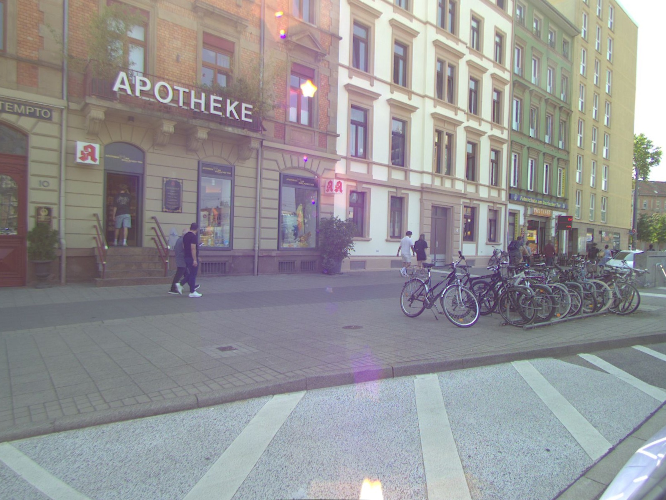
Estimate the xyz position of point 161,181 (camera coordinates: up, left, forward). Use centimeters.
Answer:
(196, 514, 1219)

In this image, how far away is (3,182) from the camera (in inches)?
392

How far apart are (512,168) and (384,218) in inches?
472

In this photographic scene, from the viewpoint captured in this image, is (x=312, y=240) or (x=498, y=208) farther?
(x=498, y=208)

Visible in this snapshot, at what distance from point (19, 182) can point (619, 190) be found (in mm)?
44406

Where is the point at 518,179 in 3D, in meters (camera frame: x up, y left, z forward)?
(4.37, -11.96, 27.00)

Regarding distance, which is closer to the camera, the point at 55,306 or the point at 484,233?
the point at 55,306

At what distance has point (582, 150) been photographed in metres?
32.8

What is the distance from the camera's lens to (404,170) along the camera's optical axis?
19571 millimetres

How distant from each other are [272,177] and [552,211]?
22.9 meters

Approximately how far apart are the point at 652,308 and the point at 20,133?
15987mm

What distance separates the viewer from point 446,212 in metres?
22.2

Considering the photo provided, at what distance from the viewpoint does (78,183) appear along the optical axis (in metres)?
10.8

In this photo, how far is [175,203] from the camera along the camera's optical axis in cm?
1248

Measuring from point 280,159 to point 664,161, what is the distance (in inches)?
2377

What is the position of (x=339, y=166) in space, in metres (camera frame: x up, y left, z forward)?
(3.26, -0.28, 16.83)

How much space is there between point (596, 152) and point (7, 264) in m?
39.4

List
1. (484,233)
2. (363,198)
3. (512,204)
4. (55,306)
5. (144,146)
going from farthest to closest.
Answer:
1. (512,204)
2. (484,233)
3. (363,198)
4. (144,146)
5. (55,306)

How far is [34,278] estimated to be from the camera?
400 inches

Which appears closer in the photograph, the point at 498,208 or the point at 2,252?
the point at 2,252

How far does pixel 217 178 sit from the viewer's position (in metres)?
14.0

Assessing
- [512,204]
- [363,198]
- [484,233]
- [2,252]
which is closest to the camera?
[2,252]

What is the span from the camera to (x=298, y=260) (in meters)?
15.5
